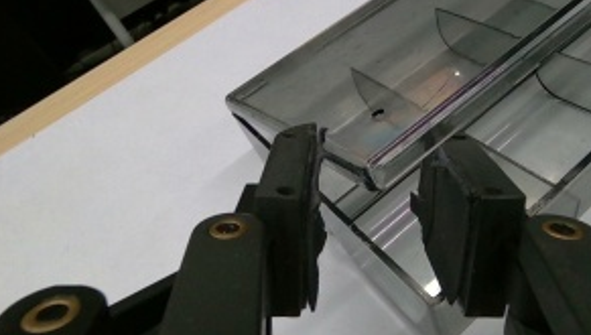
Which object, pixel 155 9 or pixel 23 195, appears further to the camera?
pixel 155 9

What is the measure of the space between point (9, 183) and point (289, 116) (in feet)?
0.68

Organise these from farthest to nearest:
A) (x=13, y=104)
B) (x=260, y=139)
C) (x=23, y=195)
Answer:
(x=13, y=104)
(x=23, y=195)
(x=260, y=139)

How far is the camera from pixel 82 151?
301mm

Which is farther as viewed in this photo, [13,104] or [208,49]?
[13,104]

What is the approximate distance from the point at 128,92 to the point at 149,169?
0.316ft

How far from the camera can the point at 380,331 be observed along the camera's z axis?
0.508 feet

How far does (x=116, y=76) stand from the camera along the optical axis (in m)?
0.40

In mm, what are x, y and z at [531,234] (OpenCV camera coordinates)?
(36, 10, 64)

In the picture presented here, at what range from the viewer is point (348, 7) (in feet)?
1.01

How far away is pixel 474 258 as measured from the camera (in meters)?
0.07

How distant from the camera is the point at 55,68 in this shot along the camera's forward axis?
4.551 feet

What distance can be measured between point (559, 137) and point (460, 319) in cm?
10.2

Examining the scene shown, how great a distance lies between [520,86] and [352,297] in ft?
0.42

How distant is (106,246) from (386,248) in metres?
0.14

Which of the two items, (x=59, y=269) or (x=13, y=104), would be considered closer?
(x=59, y=269)

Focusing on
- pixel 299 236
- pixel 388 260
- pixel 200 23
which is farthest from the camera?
pixel 200 23

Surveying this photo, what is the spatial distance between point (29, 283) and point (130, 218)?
0.187 ft

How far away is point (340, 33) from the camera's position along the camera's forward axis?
8.04 inches

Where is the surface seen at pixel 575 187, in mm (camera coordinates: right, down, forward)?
(81, 6, 119)

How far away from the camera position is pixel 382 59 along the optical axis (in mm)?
227

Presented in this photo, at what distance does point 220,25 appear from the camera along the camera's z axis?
0.35m

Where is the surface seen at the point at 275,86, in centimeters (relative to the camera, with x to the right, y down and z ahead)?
(-0.8, -3.6, 19.9)
